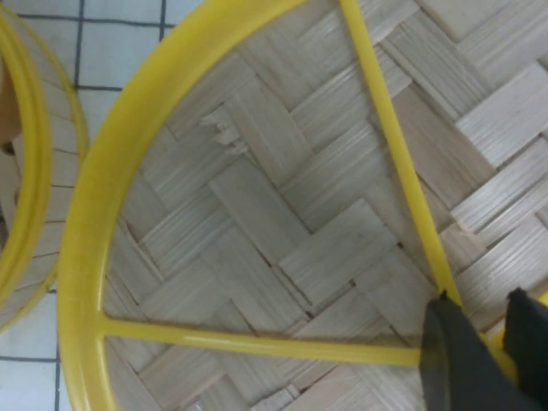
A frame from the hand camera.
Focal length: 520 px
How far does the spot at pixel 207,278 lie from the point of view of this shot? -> 15.2 cm
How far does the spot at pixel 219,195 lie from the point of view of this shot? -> 15.3 cm
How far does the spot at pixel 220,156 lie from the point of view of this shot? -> 15.3 cm
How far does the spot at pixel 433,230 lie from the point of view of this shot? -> 14.0 cm
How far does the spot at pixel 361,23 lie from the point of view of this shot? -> 14.6 cm
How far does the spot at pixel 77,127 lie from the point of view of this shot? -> 30.8 cm
